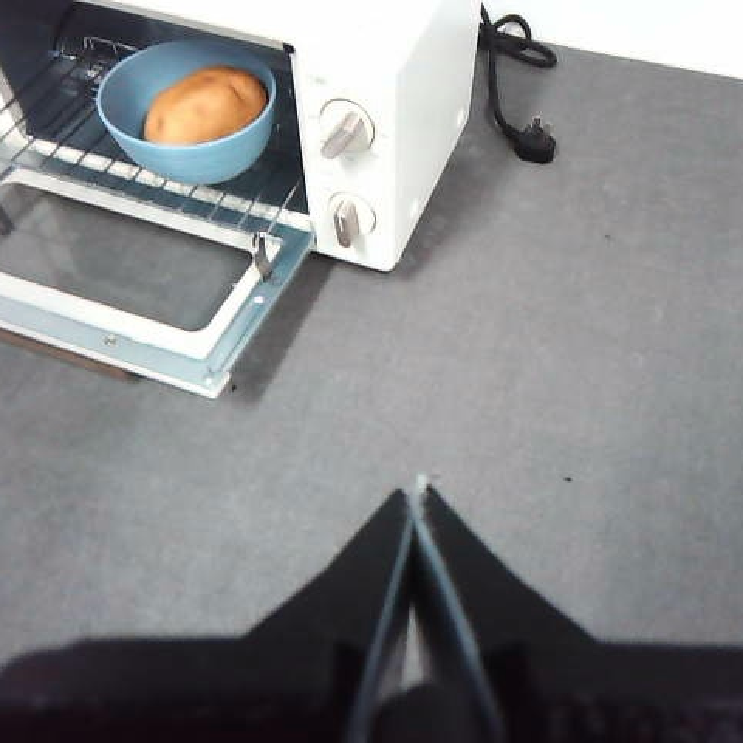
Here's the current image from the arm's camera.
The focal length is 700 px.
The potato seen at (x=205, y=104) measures five centimetres across.
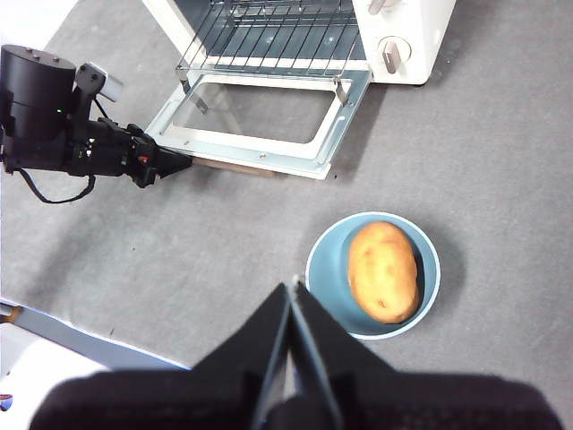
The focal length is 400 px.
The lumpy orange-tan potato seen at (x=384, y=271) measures six centimetres across.
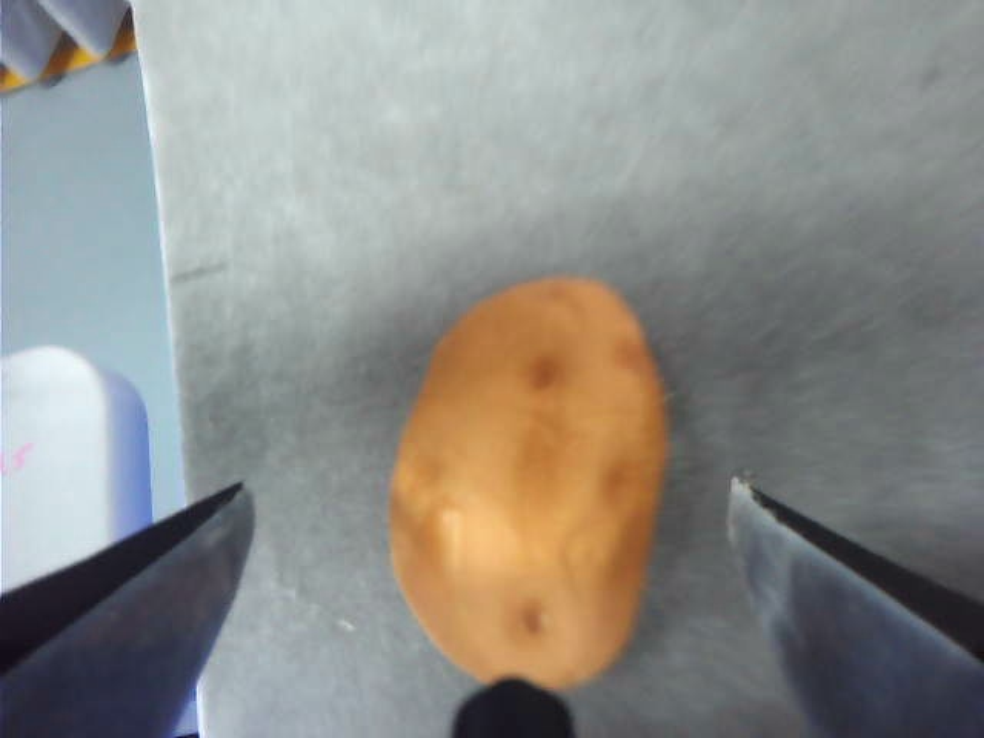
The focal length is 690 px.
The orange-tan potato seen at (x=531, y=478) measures six centimetres across.
